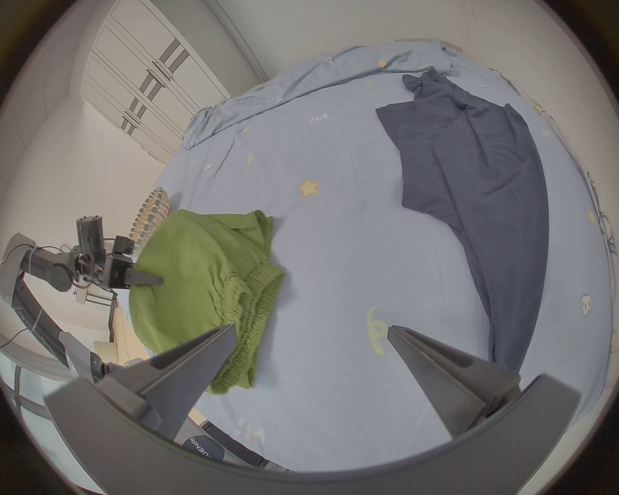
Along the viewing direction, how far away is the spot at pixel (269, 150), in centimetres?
37
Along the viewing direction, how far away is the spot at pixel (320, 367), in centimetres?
17
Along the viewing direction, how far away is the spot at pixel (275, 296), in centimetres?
22
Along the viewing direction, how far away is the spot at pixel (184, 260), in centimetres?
21
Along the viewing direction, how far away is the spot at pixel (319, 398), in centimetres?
15
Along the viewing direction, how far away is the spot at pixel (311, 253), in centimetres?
23
